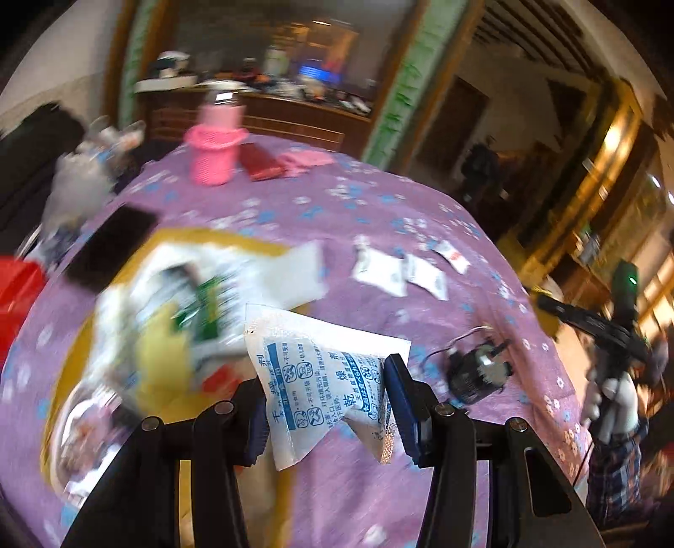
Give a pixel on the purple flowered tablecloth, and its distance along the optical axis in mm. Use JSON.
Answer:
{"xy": [379, 485], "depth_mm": 173}

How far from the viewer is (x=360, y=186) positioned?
55.8 centimetres

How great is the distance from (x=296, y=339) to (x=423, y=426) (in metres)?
0.063

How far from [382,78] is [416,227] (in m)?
1.027

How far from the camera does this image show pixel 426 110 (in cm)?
103.5

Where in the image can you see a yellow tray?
(139,337)

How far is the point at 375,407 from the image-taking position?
10.2 cm

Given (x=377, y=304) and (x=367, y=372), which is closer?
(x=367, y=372)

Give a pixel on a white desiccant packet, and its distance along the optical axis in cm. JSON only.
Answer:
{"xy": [320, 380], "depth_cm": 10.3}

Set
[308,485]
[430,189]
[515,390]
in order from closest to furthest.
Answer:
1. [308,485]
2. [515,390]
3. [430,189]

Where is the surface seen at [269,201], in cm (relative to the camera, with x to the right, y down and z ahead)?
(-10.8, -15.1, 41.1)

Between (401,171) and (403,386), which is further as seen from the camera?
(401,171)

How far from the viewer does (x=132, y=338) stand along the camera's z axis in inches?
6.14

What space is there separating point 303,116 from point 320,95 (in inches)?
6.39

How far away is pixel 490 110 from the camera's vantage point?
335.7cm

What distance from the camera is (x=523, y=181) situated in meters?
2.578

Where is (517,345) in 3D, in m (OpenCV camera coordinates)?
(0.334, 0.099, 0.373)

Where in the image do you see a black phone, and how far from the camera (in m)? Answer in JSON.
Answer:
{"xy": [114, 249], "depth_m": 0.227}

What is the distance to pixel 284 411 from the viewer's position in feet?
0.329

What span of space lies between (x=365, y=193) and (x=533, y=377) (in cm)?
50.7

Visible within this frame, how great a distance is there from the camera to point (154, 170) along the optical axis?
362 mm
